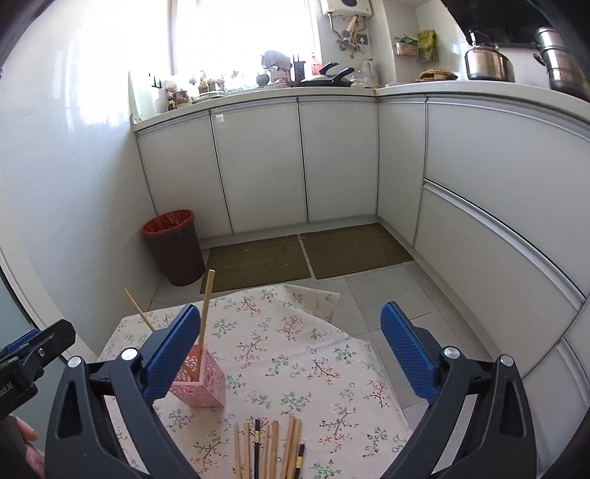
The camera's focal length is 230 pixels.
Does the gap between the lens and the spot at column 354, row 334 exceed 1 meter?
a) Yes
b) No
b)
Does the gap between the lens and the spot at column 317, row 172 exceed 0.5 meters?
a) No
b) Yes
b)
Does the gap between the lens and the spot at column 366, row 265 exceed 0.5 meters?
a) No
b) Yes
b)
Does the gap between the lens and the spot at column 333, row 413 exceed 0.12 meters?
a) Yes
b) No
a)
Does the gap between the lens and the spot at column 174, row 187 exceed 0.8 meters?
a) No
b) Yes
b)
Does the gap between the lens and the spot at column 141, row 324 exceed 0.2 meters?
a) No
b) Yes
b)
